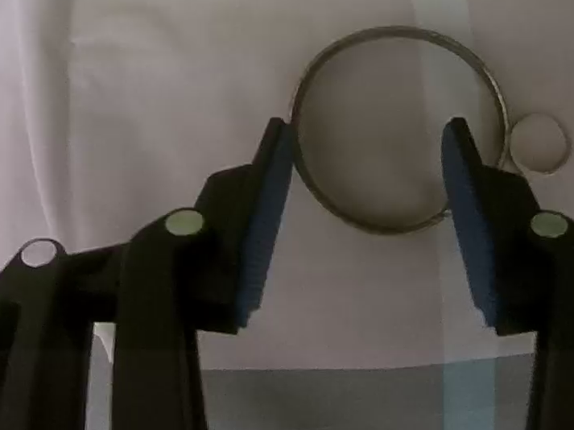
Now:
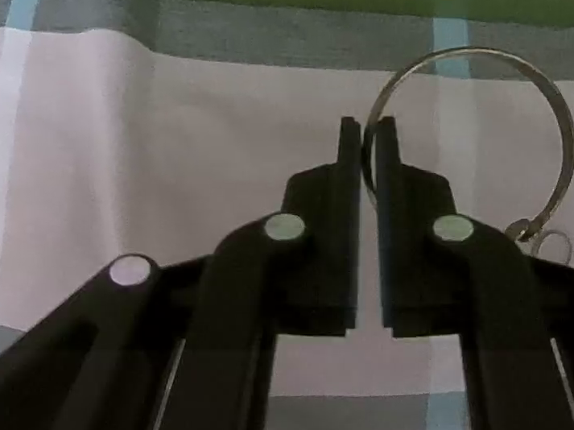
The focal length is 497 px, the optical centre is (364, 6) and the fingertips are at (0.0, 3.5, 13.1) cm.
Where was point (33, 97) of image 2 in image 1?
out of view
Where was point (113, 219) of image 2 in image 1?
[36, 158]
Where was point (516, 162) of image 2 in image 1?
[526, 18]
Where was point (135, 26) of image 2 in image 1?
out of view
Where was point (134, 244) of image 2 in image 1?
[61, 185]
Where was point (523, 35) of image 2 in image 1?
out of view
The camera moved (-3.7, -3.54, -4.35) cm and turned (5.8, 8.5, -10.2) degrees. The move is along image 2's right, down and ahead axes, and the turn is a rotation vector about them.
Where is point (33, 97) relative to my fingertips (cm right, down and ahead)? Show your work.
In image 1: out of view, so can't triangulate
Depth by eye ≈ 17.0 cm
Right of the camera ≈ -13.7 cm
Down from the camera ≈ 3.8 cm
From the fingertips = (right, down, depth) - fingertips = (-13.7, 3.8, 17.0) - (0.0, 3.5, 13.1) = (-13.7, 0.3, 3.9) cm
Would the fingertips close on that exact spot? no
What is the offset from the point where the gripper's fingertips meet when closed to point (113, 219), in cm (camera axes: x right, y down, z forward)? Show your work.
In image 1: (36, 158)
Lens distortion: too large to triangulate
Depth by eye ≈ 14.8 cm
Right of the camera ≈ -8.9 cm
Down from the camera ≈ 7.6 cm
From the fingertips = (right, down, depth) - fingertips = (-8.9, 7.6, 14.8) - (0.0, 3.5, 13.1) = (-8.9, 4.1, 1.7) cm
Would the fingertips close on that exact spot? no
